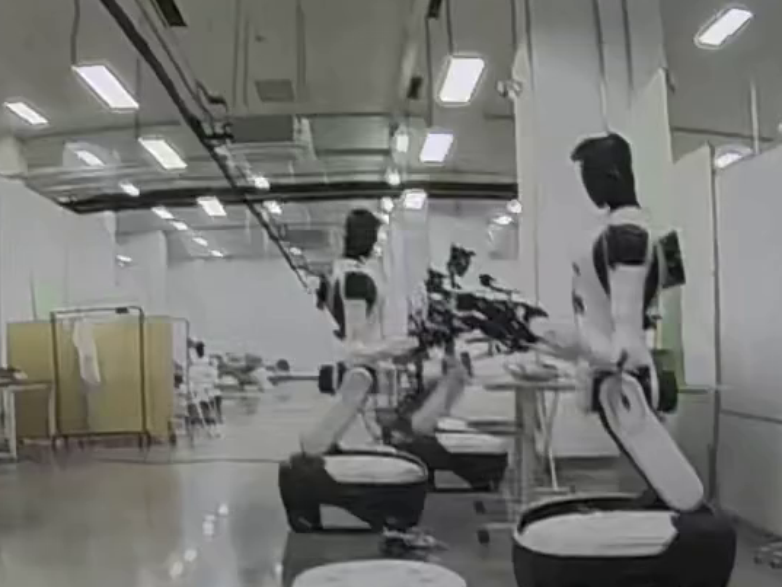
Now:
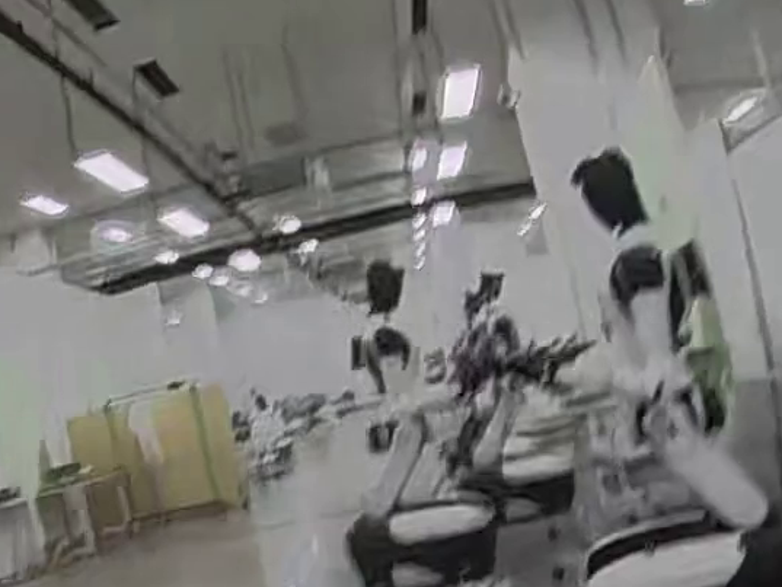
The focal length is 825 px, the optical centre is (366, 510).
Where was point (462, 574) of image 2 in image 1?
[388, 524]
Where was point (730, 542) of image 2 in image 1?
[663, 518]
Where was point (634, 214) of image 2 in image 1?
[625, 199]
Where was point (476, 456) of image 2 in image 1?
[414, 424]
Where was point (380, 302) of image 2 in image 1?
[355, 249]
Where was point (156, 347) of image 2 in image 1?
[105, 279]
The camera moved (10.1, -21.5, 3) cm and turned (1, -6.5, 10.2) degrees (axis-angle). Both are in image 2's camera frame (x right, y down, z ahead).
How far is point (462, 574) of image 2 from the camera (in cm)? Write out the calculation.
In image 1: (388, 524)
Lens distortion: small
Corrected for the turn = (388, 524) rotated by (-1, 6.5, -10.2) degrees = (485, 526)
Parallax in y = 526 − 574 = -48 px
Pixels from centre = 526 − 510 = 16 px
Depth = (focal length × move down − pixels from centre × move ahead) ÷ parallax = (825 × (-21.5) − 16 × 3) ÷ (-48) = (-17737.5 − 48) ÷ (-48) = -17785.5 ÷ (-48) = 370.5 cm
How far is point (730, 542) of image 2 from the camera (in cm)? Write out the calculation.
In image 1: (663, 518)
Lens distortion: too large to triangulate
Depth ≈ 228.4 cm
